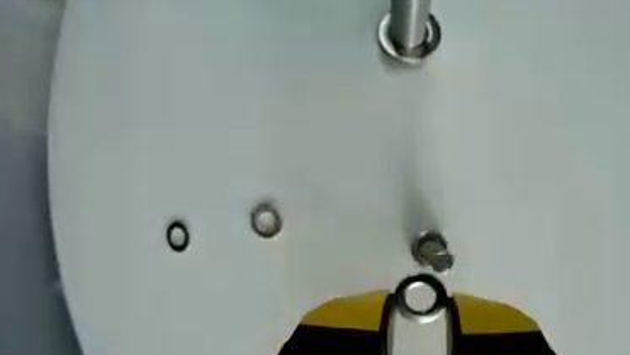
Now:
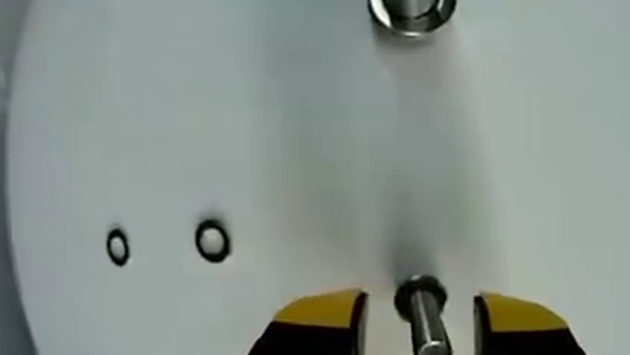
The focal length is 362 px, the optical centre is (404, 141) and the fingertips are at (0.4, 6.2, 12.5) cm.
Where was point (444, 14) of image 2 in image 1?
[432, 44]
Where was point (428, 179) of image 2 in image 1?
[429, 170]
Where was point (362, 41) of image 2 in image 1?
[369, 64]
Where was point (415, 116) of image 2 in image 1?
[414, 120]
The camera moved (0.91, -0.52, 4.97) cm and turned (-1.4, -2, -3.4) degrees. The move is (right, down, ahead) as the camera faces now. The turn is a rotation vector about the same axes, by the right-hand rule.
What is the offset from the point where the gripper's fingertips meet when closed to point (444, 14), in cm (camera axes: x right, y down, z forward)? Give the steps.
Same point in image 1: (432, 44)
Lens distortion: too large to triangulate
Depth ≈ 13.5 cm
Right of the camera ≈ 1.5 cm
Down from the camera ≈ -5.0 cm
From the fingertips = (right, down, depth) − fingertips = (1.5, -5.0, 13.5) − (0.4, 6.2, 12.5) = (1.1, -11.2, 1.0) cm
Would the fingertips close on that exact spot? no
